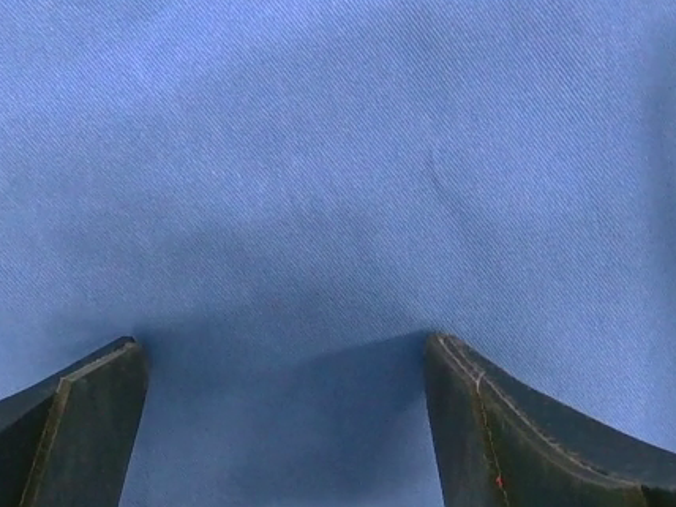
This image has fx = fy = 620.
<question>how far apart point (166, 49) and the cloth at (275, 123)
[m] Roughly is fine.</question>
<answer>0.03 meters.</answer>
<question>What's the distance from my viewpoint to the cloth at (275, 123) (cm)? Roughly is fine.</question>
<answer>14 centimeters.</answer>
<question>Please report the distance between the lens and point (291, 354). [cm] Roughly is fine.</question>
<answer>15 centimeters.</answer>
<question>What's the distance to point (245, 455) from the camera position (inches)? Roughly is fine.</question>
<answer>6 inches.</answer>
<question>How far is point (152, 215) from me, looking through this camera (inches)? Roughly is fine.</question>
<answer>6 inches.</answer>
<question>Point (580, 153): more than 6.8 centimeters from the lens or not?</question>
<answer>Yes.</answer>
